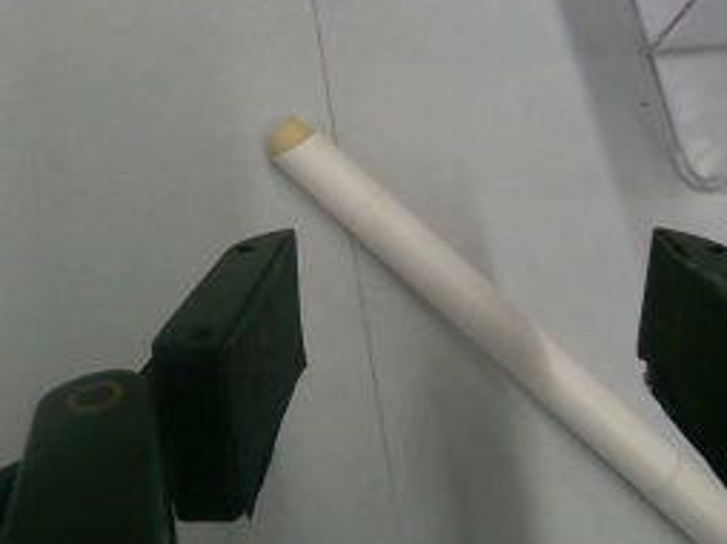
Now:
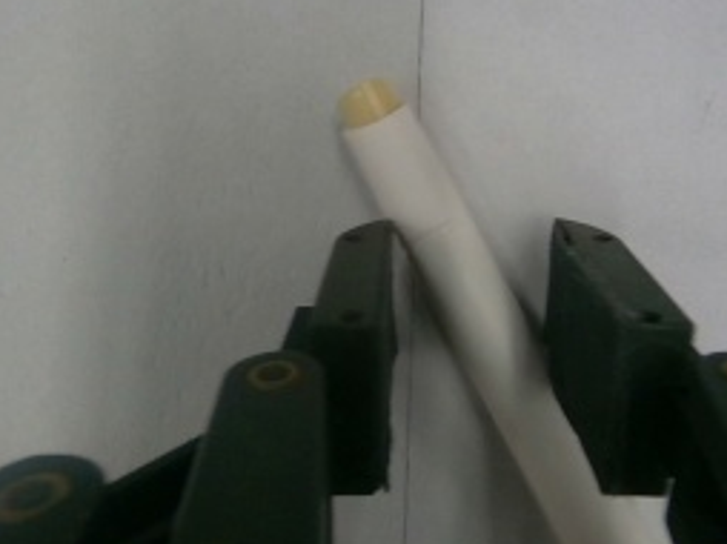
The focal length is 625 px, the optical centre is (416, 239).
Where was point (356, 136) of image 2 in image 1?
[286, 157]
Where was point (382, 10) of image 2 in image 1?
[293, 68]
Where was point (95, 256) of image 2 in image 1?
[99, 275]
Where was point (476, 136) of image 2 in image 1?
[377, 144]
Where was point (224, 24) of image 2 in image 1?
[176, 92]
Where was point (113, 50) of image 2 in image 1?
[89, 121]
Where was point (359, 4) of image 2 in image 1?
[276, 66]
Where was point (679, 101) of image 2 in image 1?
[510, 102]
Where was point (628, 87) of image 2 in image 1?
[474, 97]
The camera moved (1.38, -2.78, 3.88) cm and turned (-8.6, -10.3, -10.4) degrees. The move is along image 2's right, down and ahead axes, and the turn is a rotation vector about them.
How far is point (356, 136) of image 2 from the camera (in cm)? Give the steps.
Same point in image 1: (286, 157)
Lens distortion: small
Corrected for the turn = (286, 157) rotated by (8.6, 10.3, 10.4) degrees = (423, 49)
Parallax in y = 49 - 136 = -87 px
Pixels from centre = 49 - 239 = -190 px
Depth = (focal length * move down - pixels from centre * move ahead) / parallax = (625 * (-2.78) - (-190) * 3.88) / (-87) = (-1737.5 - (-737.2)) / (-87) = -1000.3 / (-87) = 11.5 cm
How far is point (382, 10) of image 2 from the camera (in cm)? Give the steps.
Same point in image 1: (293, 68)
Lens distortion: small
Corrected for the turn = (293, 68) rotated by (8.6, 10.3, 10.4) degrees = (446, -45)
Parallax in x = 446 - 382 = 64 px
Pixels from centre = 446 - 416 = 30 px
Depth = (focal length * move right - pixels from centre * move ahead) / parallax = (625 * 1.38 - 30 * 3.88) / 64 = (862.5 - 116.4) / 64 = 746.1 / 64 = 11.7 cm
